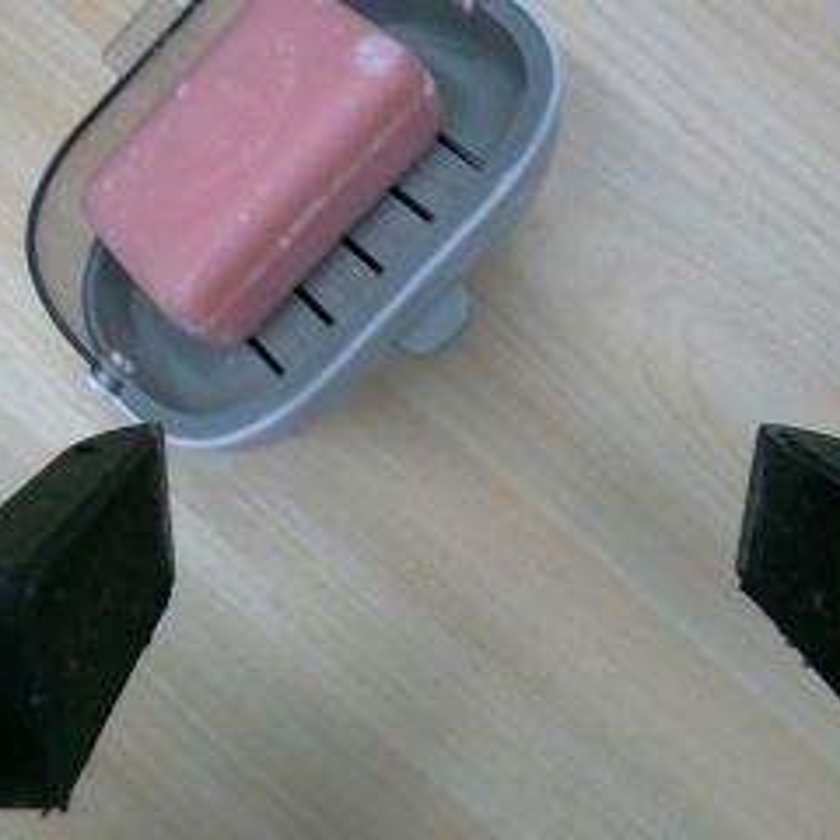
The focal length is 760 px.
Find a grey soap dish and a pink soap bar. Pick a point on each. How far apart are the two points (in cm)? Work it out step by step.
Grey soap dish: at (194, 397), depth ≈ 19.0 cm
Pink soap bar: at (264, 152), depth ≈ 15.9 cm
Offset across the image ≈ 5.5 cm
Depth offset = 19.0 − 15.9 = 3.1 cm
Total distance = √(offset across the image² + depth offset²) = √(5.5² + 3.1²) = 6.3 cm
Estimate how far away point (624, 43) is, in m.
0.22
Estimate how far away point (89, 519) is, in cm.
7.5
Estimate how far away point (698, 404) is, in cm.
22.0
